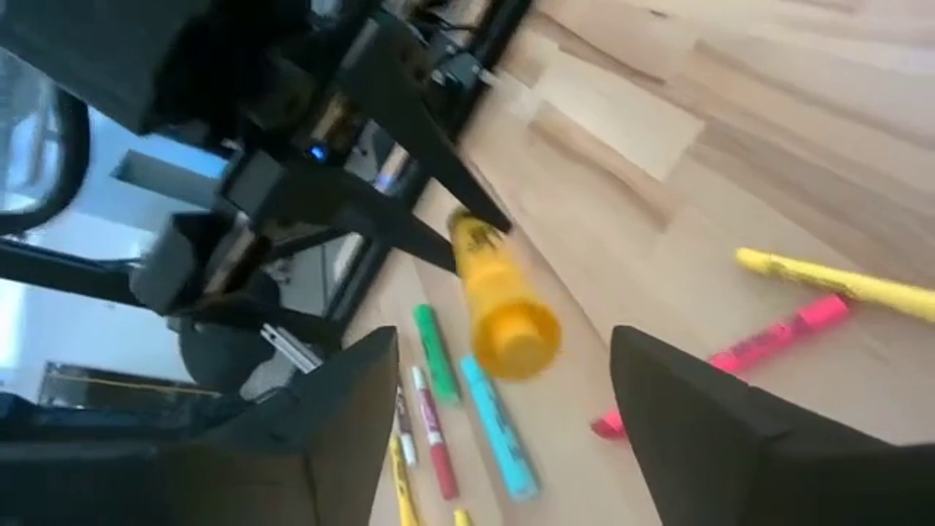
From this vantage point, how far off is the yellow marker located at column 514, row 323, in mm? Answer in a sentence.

Its depth is about 92 mm.

